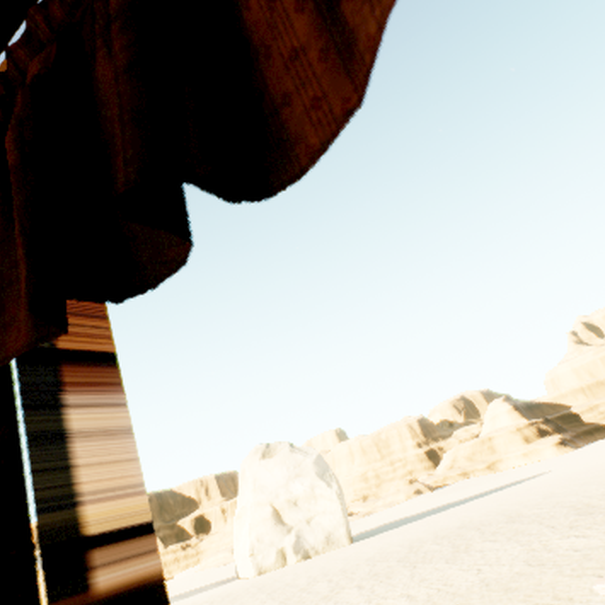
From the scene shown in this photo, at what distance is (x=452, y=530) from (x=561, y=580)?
1345 centimetres

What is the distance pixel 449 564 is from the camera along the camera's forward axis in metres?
13.4

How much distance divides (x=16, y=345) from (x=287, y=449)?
121ft

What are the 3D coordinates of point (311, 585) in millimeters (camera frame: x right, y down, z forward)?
(135, 8982, 17954)

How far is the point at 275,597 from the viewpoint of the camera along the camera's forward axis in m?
17.7

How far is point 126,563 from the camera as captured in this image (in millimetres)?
789

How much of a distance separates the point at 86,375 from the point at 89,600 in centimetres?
33

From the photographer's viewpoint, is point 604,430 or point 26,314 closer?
point 26,314

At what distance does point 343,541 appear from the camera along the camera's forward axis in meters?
32.4

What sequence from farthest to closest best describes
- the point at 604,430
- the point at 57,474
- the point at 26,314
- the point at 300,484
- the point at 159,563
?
the point at 604,430, the point at 300,484, the point at 159,563, the point at 57,474, the point at 26,314

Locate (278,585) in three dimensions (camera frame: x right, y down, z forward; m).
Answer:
(-1.06, 10.77, 21.34)

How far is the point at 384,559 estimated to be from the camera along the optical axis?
18733mm

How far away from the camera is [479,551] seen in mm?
14063

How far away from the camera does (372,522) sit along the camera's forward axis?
54.1m

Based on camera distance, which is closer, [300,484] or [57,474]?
[57,474]

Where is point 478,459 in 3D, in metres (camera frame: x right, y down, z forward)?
(22.43, 20.52, 76.90)

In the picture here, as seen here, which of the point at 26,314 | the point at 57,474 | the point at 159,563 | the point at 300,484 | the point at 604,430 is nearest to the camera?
the point at 26,314

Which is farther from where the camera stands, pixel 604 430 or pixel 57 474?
pixel 604 430

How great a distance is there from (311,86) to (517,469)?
7620cm

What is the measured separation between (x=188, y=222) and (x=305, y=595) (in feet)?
56.9

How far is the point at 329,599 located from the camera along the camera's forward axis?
13795mm

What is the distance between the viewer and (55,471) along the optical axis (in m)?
0.76

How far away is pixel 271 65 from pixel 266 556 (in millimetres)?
33972
